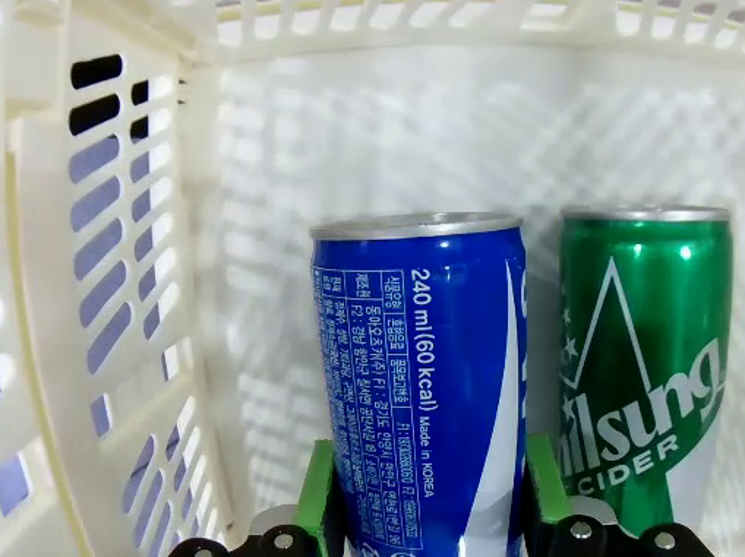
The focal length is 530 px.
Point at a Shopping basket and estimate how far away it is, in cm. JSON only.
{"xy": [98, 256], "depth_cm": 11.3}
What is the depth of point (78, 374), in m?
0.103
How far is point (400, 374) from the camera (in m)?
0.111
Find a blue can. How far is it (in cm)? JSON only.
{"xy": [420, 402], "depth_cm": 11.2}
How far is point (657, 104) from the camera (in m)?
0.160
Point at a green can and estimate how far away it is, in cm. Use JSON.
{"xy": [644, 358], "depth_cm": 13.3}
